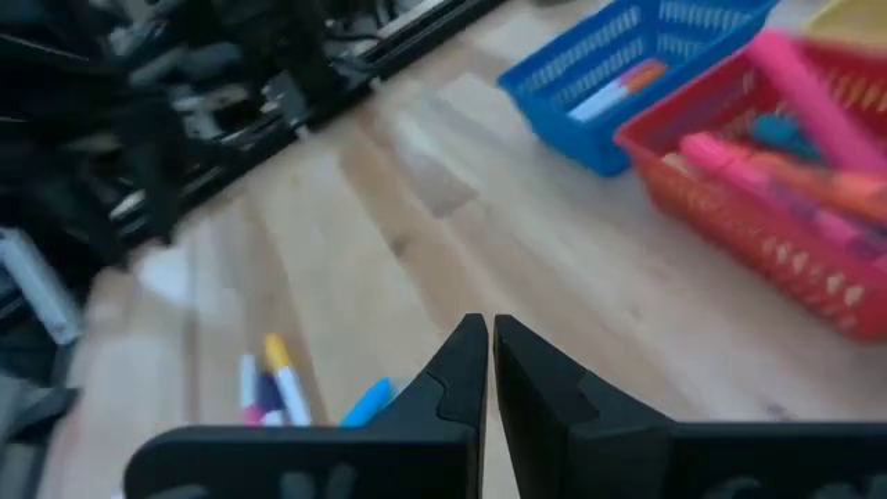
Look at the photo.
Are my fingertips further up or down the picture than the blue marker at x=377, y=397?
Up.

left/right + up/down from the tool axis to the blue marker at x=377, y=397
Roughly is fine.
5 cm left and 11 cm down.

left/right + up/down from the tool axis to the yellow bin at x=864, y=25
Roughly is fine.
23 cm right and 9 cm up.

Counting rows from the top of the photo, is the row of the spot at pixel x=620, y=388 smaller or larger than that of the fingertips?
Larger.

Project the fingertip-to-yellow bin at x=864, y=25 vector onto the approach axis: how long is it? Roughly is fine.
Approximately 20 cm.

